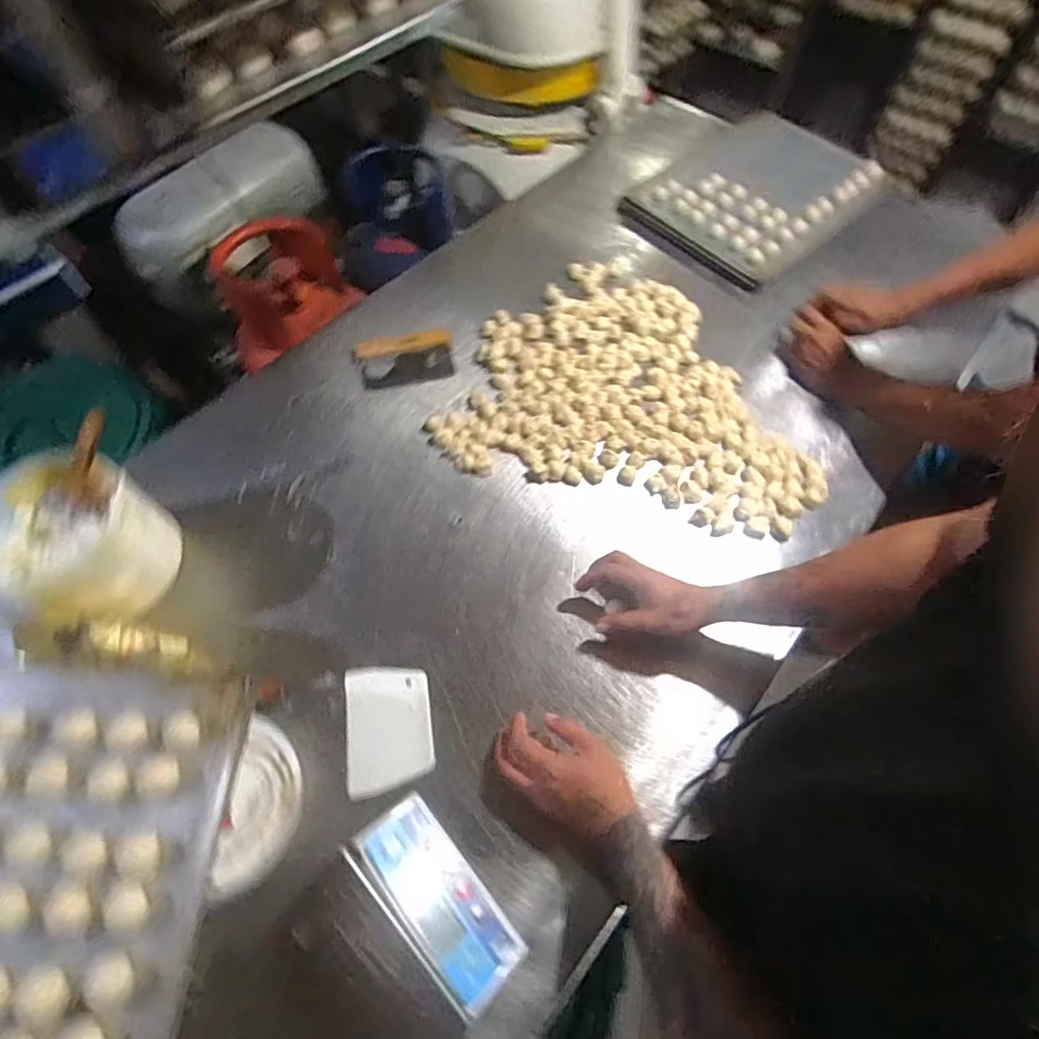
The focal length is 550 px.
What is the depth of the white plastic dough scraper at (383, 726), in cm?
62.4
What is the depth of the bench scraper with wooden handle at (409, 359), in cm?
87.5
